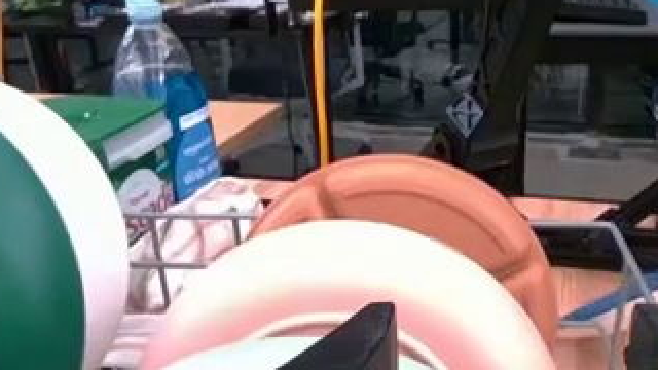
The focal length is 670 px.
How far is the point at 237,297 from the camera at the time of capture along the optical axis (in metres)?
0.284

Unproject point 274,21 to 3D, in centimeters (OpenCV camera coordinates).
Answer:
(-8.7, -27.9, 118.8)

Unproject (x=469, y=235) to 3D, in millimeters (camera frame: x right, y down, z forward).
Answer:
(78, 28, 361)

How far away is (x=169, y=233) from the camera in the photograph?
0.600 meters

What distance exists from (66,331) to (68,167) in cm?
9.9

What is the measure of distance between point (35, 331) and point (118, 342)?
0.179 meters

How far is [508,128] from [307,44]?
570 millimetres

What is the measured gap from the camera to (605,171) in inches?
114.51

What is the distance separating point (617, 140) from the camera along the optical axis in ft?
10.799

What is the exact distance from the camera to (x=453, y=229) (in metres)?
0.362

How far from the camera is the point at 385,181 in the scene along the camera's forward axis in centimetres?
37.1

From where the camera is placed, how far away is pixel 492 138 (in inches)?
24.95

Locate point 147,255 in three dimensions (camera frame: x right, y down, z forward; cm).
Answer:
(-14.5, 5.9, 57.1)

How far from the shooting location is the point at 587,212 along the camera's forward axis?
778 millimetres

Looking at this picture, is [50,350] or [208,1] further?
[208,1]

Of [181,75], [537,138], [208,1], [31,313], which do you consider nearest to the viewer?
[31,313]

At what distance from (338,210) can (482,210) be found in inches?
3.12

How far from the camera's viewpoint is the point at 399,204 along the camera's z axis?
0.368 metres

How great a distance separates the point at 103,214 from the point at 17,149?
0.183 feet

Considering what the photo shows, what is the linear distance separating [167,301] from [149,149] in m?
0.140

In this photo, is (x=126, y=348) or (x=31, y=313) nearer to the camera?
(x=31, y=313)

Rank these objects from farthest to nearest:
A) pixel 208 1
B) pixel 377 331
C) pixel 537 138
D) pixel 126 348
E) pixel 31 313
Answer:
pixel 537 138
pixel 208 1
pixel 126 348
pixel 31 313
pixel 377 331

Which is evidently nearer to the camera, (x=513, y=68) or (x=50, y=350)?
(x=50, y=350)
